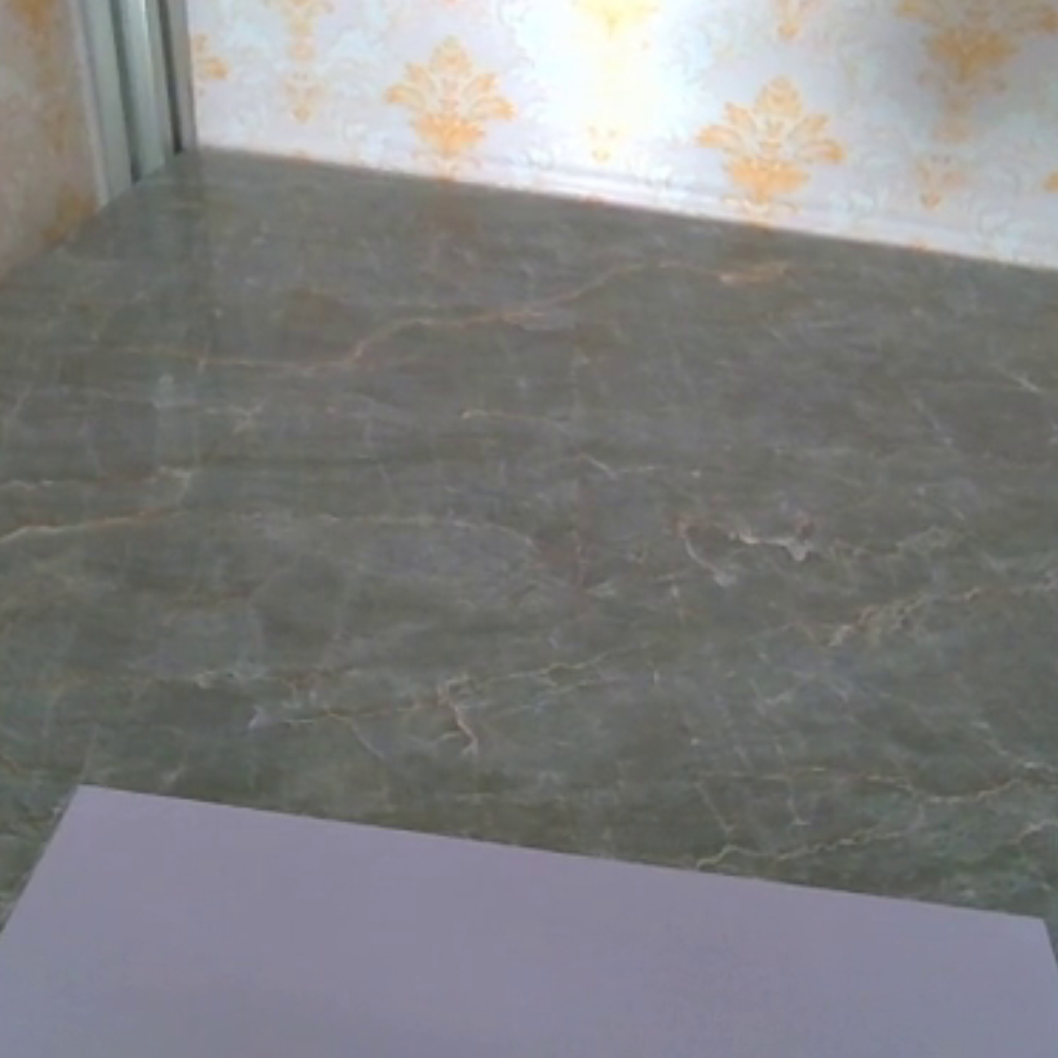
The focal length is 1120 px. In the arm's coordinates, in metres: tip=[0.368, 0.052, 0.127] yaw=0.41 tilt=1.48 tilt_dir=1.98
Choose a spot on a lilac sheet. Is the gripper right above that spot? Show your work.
Lilac sheet: pixel (507, 968)
Going straight down, the gripper lands: below the image
Offset right in the image ≈ 0.008 m
Offset up in the image ≈ 0.060 m
Image right, in the arm's axes = (cos(yaw), sin(yaw)) = (cos(0.41), sin(0.41)) = (0.917, 0.399)
Image up, in the arm's axes = (-sin(yaw), cos(yaw)) = (-0.399, 0.917)
Move = offset right × image right + offset up × image up = 0.008 × (0.917, 0.399) + 0.060 × (-0.399, 0.917) = (-0.017, 0.058) m
Target = tip + move = (0.368, 0.052) + (-0.017, 0.058) = (0.351, 0.110) m
Length of the move = √((-0.017)² + 0.058²) = 0.060 m
Lined up (within 0.02 m)? 0.060 ≥ 0.02, so no
